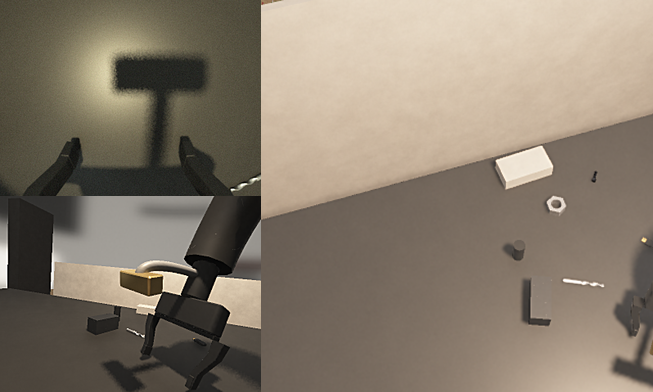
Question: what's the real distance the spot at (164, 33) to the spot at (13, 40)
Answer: 0.145 m

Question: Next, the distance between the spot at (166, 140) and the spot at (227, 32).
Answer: 0.113 m

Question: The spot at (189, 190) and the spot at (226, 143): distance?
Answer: 0.063 m

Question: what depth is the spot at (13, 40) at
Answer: 0.126 m

